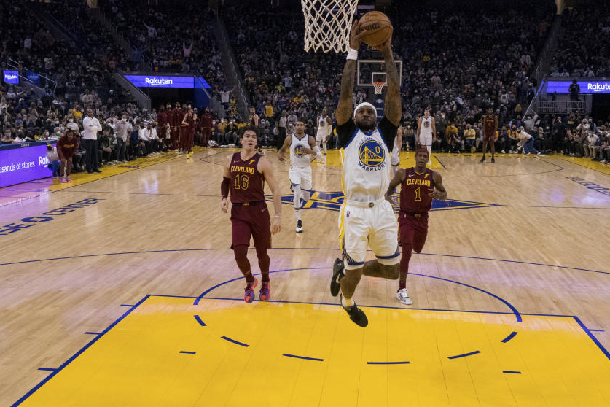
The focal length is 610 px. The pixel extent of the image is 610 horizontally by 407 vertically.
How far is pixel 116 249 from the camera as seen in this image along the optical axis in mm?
8991

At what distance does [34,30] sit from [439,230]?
83.5 feet

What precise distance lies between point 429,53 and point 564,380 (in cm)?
2962

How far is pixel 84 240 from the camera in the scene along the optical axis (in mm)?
9555

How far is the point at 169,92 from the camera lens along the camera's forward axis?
32.3 m

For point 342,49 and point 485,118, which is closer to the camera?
point 342,49

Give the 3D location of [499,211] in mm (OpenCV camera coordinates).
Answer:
(3955, 170, 12389)

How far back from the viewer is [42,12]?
31.4 m

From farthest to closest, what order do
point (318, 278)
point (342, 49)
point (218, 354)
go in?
point (342, 49) > point (318, 278) > point (218, 354)

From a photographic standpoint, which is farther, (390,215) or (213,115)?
(213,115)

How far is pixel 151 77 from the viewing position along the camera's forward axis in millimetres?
30055

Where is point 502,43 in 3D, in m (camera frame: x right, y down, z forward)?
(10.61, -8.60, 32.71)

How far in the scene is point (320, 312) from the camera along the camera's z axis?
6379 mm

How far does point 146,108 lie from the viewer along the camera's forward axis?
29.1m

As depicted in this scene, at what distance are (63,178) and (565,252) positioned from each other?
40.2 feet

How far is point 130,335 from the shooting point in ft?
18.6

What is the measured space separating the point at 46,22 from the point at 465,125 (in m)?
21.4

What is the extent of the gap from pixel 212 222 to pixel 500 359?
272 inches

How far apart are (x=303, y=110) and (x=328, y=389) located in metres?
24.1

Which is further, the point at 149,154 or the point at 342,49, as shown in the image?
the point at 149,154

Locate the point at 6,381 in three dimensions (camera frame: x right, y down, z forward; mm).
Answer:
(-2290, 1366, 4737)

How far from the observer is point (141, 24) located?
1336 inches

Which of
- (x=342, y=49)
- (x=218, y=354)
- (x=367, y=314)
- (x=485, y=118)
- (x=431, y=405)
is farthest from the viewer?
(x=485, y=118)
